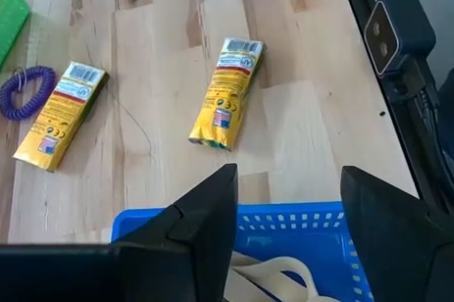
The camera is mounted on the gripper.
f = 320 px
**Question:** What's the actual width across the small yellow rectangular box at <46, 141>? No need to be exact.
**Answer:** 4 cm

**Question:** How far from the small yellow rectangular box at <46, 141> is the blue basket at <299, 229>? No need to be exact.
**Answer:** 21 cm

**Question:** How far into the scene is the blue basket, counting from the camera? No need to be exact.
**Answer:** 22 cm

